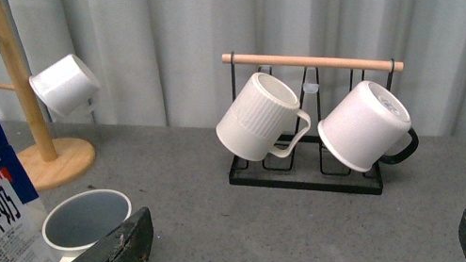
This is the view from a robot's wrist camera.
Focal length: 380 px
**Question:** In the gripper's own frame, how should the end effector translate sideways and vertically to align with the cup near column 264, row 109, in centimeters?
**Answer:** Left: 1.4 centimetres, down: 14.0 centimetres

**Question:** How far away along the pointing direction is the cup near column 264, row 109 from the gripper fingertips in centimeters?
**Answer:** 34.7 centimetres

